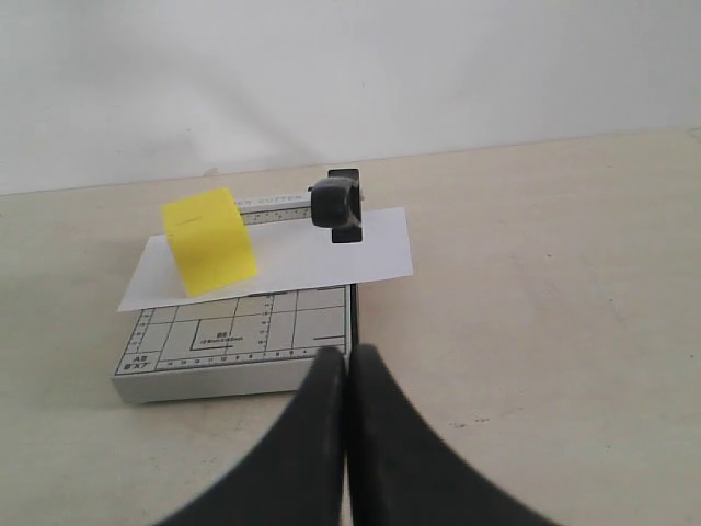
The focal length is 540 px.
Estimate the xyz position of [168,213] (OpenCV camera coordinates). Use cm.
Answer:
(-15.4, -2.3, 46.0)

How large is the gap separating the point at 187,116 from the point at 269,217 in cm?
21.3

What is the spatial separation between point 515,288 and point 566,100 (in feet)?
0.950

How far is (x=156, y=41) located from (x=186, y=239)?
29.8 cm

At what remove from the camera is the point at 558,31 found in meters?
0.592

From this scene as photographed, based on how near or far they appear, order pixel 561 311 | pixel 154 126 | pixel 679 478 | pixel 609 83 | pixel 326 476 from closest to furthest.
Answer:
1. pixel 326 476
2. pixel 679 478
3. pixel 561 311
4. pixel 609 83
5. pixel 154 126

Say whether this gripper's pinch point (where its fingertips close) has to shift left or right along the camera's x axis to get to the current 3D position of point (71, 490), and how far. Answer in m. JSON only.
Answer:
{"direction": "left", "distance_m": 0.189}

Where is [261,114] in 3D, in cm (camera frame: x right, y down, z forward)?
(-10.8, -15.4, 66.4)

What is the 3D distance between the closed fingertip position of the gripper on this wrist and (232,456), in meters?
0.296

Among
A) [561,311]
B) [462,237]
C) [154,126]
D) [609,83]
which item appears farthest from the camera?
[154,126]

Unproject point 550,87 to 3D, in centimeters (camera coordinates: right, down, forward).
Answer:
(23.4, -17.8, 63.2)

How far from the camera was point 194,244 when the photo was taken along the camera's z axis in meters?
0.435

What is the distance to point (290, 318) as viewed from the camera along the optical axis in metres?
0.426

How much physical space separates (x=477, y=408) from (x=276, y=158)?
0.433 metres

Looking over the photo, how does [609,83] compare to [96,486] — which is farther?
[609,83]

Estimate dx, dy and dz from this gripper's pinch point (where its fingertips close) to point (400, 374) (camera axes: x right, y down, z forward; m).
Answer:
(0.040, 0.072, 0.297)

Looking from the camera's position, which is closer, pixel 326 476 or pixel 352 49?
pixel 326 476

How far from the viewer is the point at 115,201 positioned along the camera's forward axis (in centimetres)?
69.9

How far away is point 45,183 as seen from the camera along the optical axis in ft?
2.417

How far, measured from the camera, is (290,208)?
55.5 cm

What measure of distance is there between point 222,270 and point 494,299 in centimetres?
23.5

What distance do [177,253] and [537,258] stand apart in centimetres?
32.0

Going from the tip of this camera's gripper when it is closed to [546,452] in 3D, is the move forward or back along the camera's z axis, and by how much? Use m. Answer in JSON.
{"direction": "forward", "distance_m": 0.232}

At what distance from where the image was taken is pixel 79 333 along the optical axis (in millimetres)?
501

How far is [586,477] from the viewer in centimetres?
33.6

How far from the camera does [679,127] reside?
661 mm

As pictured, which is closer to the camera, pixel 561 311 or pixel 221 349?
pixel 221 349
